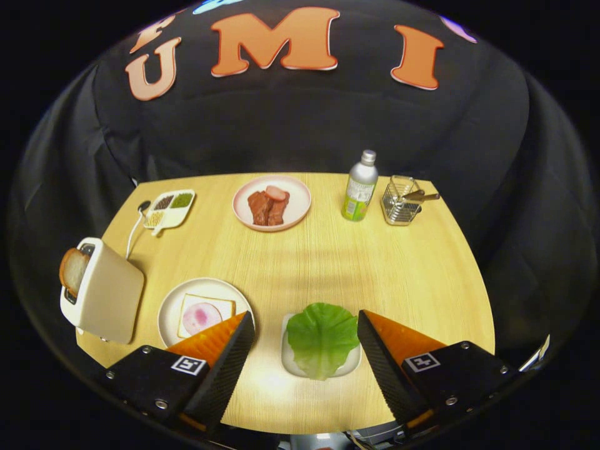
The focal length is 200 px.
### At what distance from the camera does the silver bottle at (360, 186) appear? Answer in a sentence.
The silver bottle at (360, 186) is at a depth of 16.1 inches.

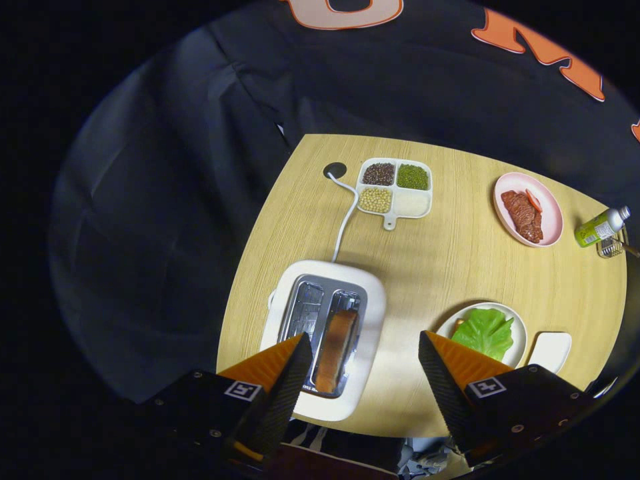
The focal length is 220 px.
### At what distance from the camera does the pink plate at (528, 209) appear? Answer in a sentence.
The pink plate at (528, 209) is at a depth of 11.7 inches.

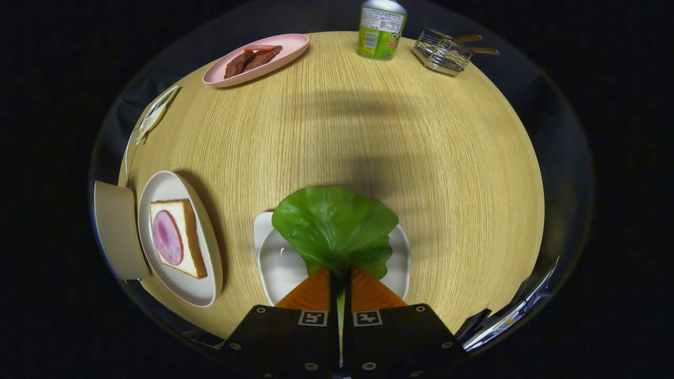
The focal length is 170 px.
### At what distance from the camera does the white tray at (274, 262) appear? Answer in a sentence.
The white tray at (274, 262) is at a depth of 5.8 inches.

